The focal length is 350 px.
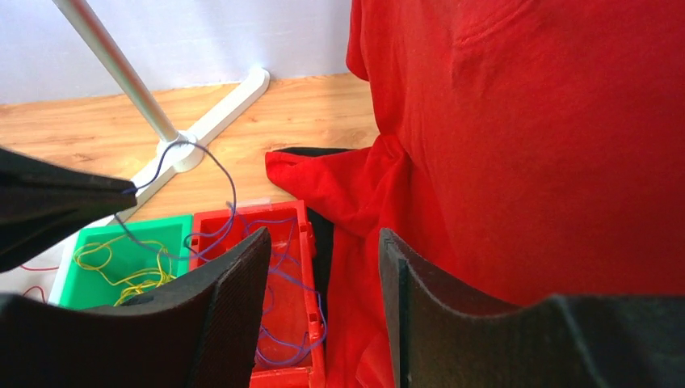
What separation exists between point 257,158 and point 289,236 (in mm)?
153

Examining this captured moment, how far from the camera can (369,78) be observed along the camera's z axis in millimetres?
400

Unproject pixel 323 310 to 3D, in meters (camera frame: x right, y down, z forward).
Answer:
(-0.017, 0.126, 0.368)

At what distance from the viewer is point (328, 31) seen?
20.58 inches

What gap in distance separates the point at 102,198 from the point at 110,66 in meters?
0.232

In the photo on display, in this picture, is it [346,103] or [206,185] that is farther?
[346,103]

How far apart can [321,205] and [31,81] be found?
53.1 centimetres

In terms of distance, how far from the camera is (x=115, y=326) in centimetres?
4.6

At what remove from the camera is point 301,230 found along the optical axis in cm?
35.5

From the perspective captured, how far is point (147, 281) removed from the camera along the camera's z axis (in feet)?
1.261

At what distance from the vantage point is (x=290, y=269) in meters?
0.409

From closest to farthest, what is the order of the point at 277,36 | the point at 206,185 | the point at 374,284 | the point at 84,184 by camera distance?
the point at 84,184 → the point at 374,284 → the point at 206,185 → the point at 277,36

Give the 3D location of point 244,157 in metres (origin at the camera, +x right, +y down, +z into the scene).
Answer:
(-0.138, -0.050, 0.504)

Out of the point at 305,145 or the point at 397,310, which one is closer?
the point at 397,310

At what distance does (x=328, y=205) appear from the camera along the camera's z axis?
0.416 m

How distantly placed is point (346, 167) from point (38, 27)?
47.9 centimetres

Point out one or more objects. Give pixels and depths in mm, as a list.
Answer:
- green plastic bin (138,226): 364 mm
- slanted metal pole (113,65): 361 mm

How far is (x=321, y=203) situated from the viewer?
42.1 cm
